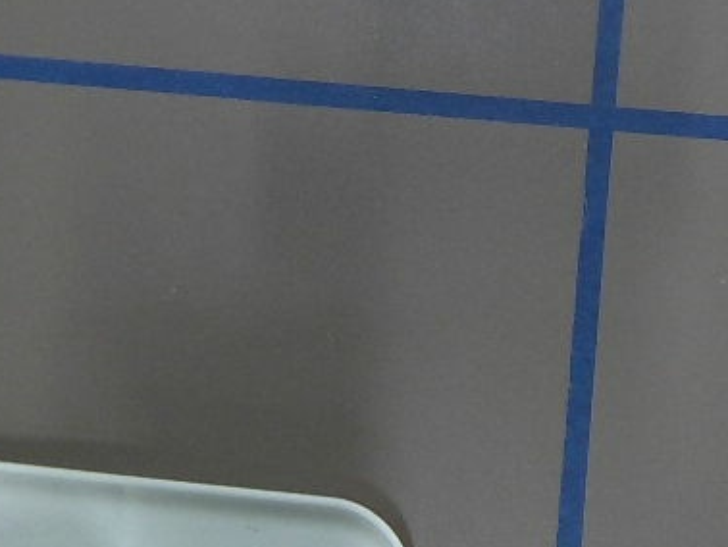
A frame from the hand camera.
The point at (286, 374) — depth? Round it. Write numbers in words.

thirty-six centimetres

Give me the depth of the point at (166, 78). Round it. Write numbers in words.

thirty-six centimetres

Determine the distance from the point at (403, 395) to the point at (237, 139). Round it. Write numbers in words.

twelve centimetres

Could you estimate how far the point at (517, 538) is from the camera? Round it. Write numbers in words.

thirty-five centimetres

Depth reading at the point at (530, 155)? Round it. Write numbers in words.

thirty-five centimetres

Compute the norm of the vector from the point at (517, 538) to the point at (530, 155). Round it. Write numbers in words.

fifteen centimetres

